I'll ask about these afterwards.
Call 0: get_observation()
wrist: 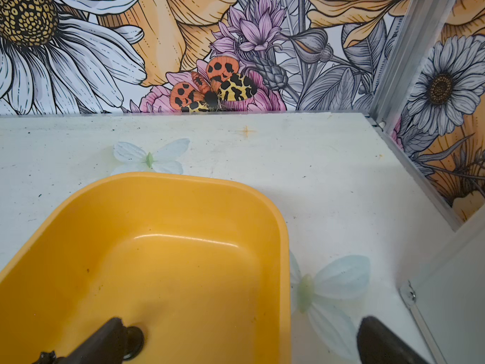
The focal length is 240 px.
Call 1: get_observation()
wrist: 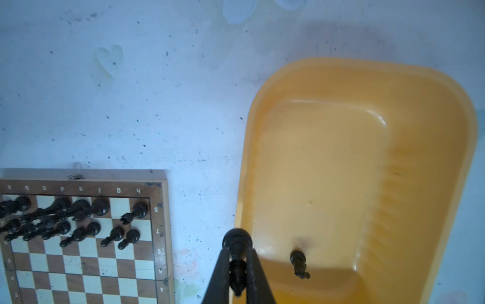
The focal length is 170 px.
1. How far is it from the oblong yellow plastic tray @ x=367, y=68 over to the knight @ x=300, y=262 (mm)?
187
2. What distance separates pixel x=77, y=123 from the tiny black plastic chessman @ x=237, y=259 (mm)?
257
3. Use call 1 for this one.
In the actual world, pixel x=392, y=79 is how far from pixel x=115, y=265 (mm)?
344
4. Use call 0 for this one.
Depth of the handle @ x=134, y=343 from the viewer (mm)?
157
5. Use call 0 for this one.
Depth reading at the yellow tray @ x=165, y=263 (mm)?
206
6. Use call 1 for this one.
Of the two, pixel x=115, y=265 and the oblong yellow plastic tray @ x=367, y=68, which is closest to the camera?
oblong yellow plastic tray @ x=367, y=68
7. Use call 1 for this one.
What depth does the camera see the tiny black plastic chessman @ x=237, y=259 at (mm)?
88
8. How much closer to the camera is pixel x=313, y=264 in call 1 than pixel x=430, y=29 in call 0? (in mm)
145
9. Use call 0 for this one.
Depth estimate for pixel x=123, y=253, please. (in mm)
213
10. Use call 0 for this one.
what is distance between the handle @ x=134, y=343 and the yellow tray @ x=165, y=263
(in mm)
61
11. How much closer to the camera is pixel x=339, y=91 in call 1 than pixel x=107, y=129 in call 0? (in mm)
203
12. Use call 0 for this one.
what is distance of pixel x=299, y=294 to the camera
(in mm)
192
